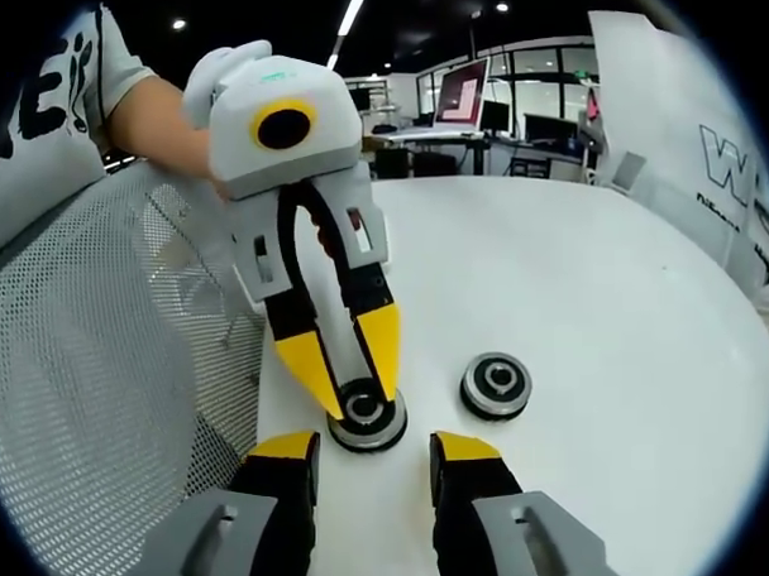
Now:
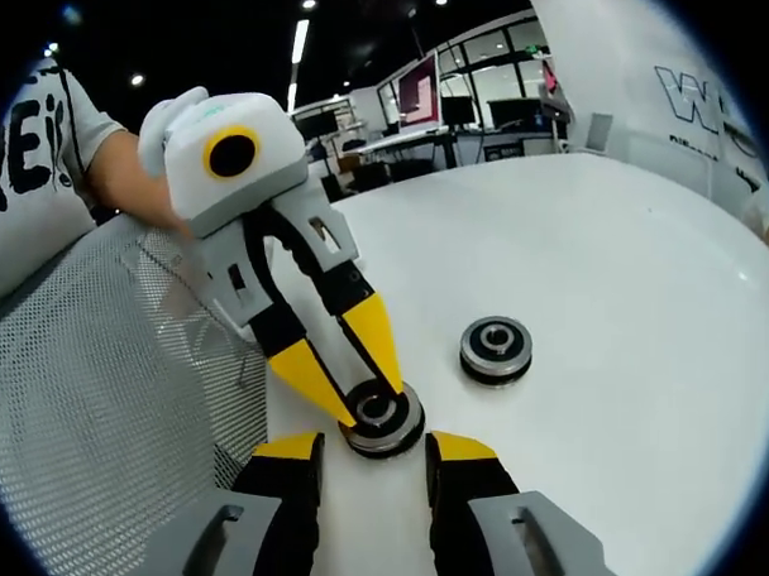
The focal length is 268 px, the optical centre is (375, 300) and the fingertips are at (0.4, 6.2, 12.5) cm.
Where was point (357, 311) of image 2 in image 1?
[372, 317]
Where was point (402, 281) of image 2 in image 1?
[417, 284]
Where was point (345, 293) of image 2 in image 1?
[365, 296]
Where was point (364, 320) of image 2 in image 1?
[377, 329]
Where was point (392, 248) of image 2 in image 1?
[413, 250]
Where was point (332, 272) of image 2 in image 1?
[357, 270]
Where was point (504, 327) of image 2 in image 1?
[509, 367]
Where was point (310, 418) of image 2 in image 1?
[304, 409]
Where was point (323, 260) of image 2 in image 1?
[351, 256]
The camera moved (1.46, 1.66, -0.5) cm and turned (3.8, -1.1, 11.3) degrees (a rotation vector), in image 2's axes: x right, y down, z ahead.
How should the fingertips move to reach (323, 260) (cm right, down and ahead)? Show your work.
Same point in image 1: (351, 256)
Lens distortion: small
Without the rotation = (351, 256) rotated by (-3.8, 1.1, -11.3) degrees = (350, 279)
Parallax in x = 350 - 323 = 27 px
Pixels from centre = 350 - 375 = -25 px
Depth = (focal length · move right - pixels from centre · move ahead) / parallax = (268 · 1.46 - (-25) · (-0.5)) / 27 = (391.28 - 12.5) / 27 = 378.78 / 27 = 14.0 cm
Right of the camera = (x - centre x) · depth / focal length = (323 - 375) · 14.0 / 268 = -2.7 cm
Down from the camera = (y - centre y) · depth / focal length = (260 - 300) · 14.0 / 268 = -2.1 cm
From the fingertips = (right, down, depth) - fingertips = (-2.7, -2.1, 14.0) - (0.4, 6.2, 12.5) = (-3.1, -8.3, 1.5) cm
Would closing now pinch that exact spot? no
